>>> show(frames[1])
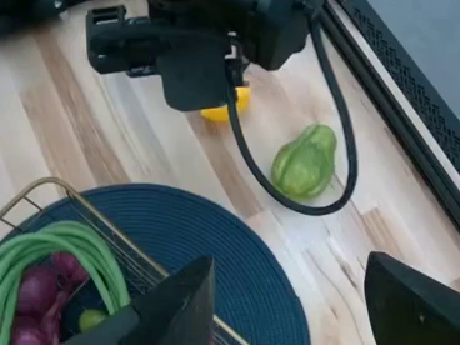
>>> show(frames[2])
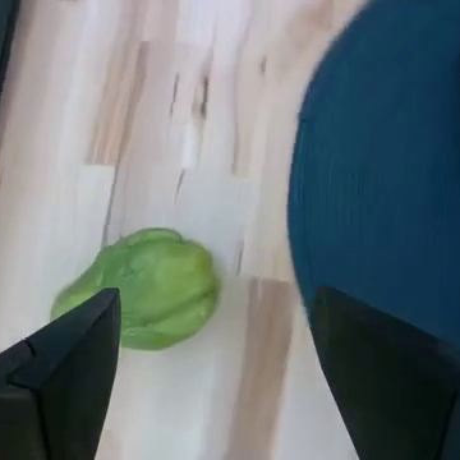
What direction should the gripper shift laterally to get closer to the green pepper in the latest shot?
left
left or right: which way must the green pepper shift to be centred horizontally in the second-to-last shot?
left
